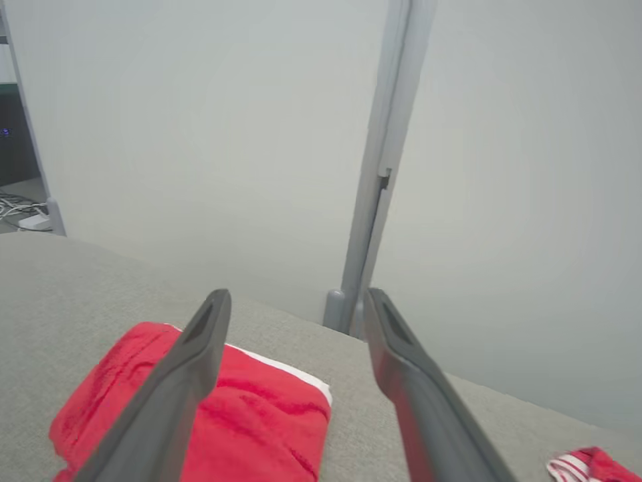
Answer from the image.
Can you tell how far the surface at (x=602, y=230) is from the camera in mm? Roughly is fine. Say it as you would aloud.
four hundred eighty-two millimetres
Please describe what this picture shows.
The picture shows two gripper fingers above a grey surface on which red fabric items lie, with pale panels standing behind them.
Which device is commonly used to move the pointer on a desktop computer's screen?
A mouse
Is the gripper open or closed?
Open
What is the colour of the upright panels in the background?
The upright panels are white or pale grey.
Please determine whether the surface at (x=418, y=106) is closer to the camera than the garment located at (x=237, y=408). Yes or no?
no
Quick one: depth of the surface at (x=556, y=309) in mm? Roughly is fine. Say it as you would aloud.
five hundred thirty-eight millimetres
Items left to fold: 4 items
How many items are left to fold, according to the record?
There are 4 items left to fold.
